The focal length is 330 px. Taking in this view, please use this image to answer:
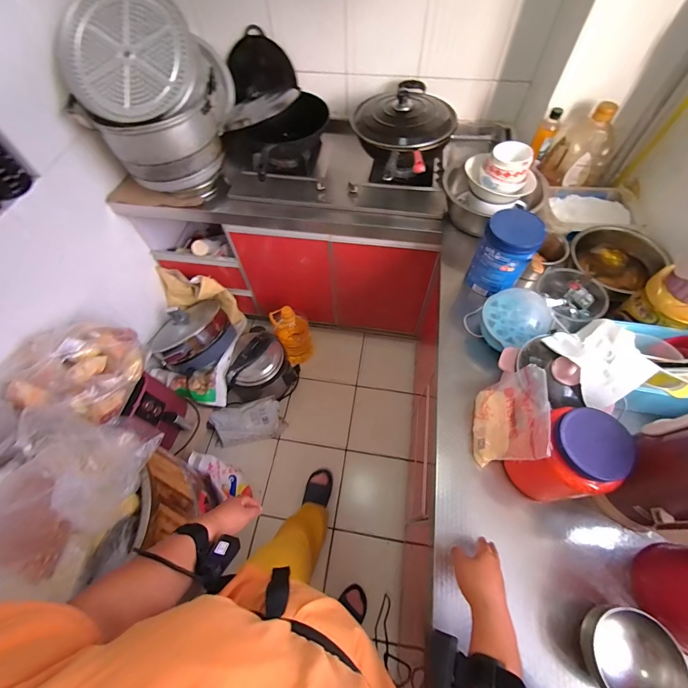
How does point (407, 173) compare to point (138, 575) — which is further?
point (407, 173)

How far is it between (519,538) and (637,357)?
0.408 metres

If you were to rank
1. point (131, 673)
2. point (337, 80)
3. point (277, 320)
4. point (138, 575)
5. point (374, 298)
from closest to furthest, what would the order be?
point (131, 673), point (138, 575), point (337, 80), point (277, 320), point (374, 298)

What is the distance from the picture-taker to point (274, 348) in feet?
4.378

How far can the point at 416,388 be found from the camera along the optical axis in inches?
51.98

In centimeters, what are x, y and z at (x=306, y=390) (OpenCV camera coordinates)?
(-17.0, 21.2, 150.4)

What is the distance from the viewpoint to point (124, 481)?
709mm

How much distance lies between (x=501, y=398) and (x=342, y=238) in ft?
2.395

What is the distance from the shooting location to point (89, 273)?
113.7 centimetres

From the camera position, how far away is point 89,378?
0.879 meters

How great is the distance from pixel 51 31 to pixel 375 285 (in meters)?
1.246

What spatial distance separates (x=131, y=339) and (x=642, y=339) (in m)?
1.270

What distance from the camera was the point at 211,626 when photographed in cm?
25.5

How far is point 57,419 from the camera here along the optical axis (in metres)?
0.675

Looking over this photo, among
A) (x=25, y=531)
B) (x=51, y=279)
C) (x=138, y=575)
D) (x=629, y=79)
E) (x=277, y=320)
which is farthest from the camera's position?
(x=277, y=320)

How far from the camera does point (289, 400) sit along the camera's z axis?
4.880ft

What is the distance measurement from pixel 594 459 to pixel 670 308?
14.99 inches

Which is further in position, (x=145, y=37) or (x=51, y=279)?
(x=51, y=279)

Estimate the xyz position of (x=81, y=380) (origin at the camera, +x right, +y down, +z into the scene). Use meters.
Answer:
(-0.684, 0.096, 0.867)

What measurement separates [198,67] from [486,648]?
131.9cm

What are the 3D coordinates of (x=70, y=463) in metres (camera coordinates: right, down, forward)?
(-0.575, 0.250, 0.697)

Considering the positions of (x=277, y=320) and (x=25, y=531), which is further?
(x=277, y=320)

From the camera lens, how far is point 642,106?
31.81 inches
